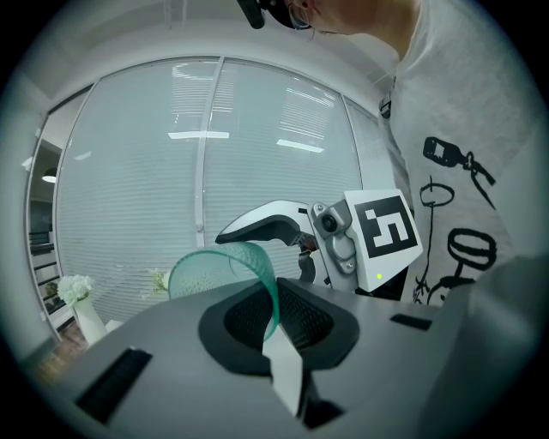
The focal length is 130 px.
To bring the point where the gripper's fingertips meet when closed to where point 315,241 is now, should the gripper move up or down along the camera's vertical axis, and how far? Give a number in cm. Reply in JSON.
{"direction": "up", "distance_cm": 2.7}

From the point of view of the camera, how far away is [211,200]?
536mm

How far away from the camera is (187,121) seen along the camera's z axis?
0.49m

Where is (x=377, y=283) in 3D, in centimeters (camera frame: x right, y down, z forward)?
(8.9, 5.7, 8.7)

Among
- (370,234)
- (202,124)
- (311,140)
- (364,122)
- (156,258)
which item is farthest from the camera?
(364,122)

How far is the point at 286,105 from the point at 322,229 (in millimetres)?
938

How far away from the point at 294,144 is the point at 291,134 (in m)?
0.07

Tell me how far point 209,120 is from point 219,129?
8.0 centimetres

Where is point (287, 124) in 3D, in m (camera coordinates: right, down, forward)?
(0.083, -0.570, 0.684)

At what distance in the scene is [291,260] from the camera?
0.67 metres

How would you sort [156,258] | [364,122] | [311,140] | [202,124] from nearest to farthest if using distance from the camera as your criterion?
[156,258] < [202,124] < [311,140] < [364,122]

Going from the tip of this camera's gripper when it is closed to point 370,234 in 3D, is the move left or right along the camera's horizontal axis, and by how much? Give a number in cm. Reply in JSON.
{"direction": "right", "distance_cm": 8.0}

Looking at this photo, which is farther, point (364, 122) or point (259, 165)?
point (364, 122)

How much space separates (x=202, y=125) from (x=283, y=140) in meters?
0.44

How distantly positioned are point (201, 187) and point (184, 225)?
0.601 feet

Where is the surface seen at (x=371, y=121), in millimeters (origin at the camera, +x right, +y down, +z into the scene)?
(1134, -1126, 1068)

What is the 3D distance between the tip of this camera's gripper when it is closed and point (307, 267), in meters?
0.05

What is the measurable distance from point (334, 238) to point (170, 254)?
632mm

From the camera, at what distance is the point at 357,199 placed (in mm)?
114

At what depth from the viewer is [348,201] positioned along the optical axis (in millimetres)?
115

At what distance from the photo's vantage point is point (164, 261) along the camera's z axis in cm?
45.0

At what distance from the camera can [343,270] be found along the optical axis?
11.5 cm

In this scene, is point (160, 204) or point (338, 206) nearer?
point (338, 206)

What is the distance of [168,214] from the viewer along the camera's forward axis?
467mm

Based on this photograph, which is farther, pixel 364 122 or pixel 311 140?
pixel 364 122

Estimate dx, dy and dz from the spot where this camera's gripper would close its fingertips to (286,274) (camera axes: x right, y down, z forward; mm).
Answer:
(60, 250, 540)

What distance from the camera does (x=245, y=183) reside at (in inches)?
23.32
